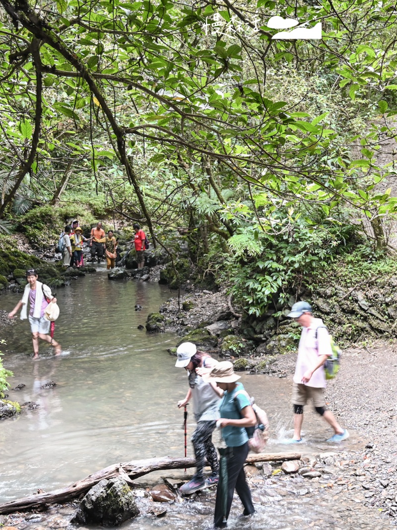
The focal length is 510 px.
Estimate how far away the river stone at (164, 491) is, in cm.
580.1
